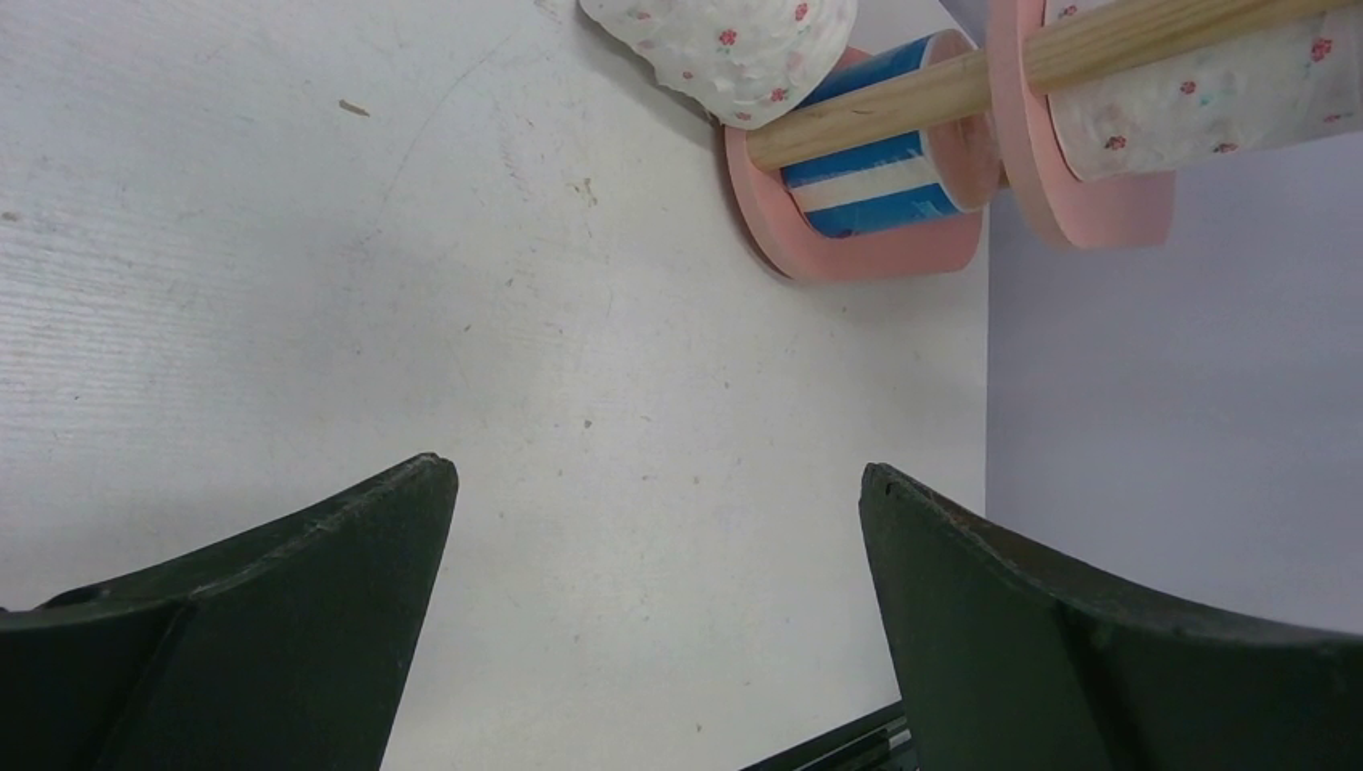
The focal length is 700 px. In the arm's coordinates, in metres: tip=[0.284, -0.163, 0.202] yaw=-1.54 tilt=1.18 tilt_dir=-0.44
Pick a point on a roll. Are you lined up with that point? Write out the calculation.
Roll: pixel (1260, 92)
Where the gripper would land if it went straight down: (320, 459)
Gap right in the picture ≈ 0.276 m
Gap up in the picture ≈ 0.162 m
Picture right, in the arm's axes = (cos(yaw), sin(yaw)) = (cos(-1.54), sin(-1.54)) = (0.031, -1.000)
Picture up, in the arm's axes = (-sin(yaw), cos(yaw)) = (1.000, 0.031)
Move = gap right * picture right + gap up * picture up = 0.276 * (0.031, -1.000) + 0.162 * (1.000, 0.031) = (0.171, -0.271) m
New position = tip + move = (0.284, -0.163) + (0.171, -0.271) = (0.455, -0.434) m
Length of the move = sqrt(0.171^2 + (-0.271)^2) = 0.320 m
Lined up (within 0.02 m)? 0.320 >= 0.02, so no
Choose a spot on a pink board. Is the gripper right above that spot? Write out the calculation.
Pink board: pixel (1114, 212)
Where the gripper would land if it went straight down: (320, 459)
Gap right in the picture ≈ 0.393 m
Gap up in the picture ≈ 0.157 m
Picture right, in the arm's axes = (cos(yaw), sin(yaw)) = (cos(-1.54), sin(-1.54)) = (0.031, -1.000)
Picture up, in the arm's axes = (-sin(yaw), cos(yaw)) = (1.000, 0.031)
Move = gap right * picture right + gap up * picture up = 0.393 * (0.031, -1.000) + 0.157 * (1.000, 0.031) = (0.169, -0.388) m
New position = tip + move = (0.284, -0.163) + (0.169, -0.388) = (0.453, -0.551) m
Length of the move = sqrt(0.169^2 + (-0.388)^2) = 0.423 m
Lined up (within 0.02 m)? 0.423 >= 0.02, so no
